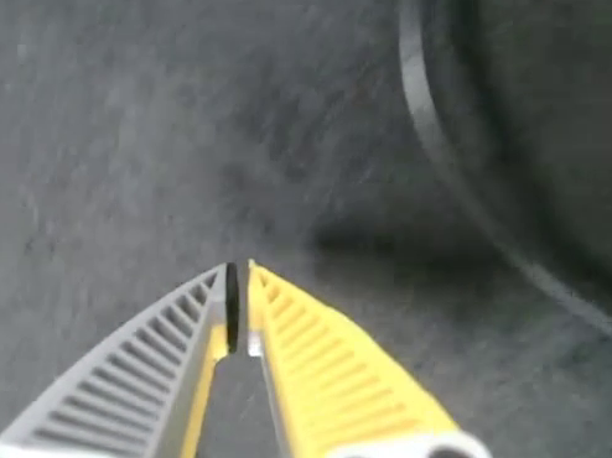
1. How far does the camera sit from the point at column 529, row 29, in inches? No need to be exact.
4 in
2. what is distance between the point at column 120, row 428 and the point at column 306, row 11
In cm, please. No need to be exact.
9 cm
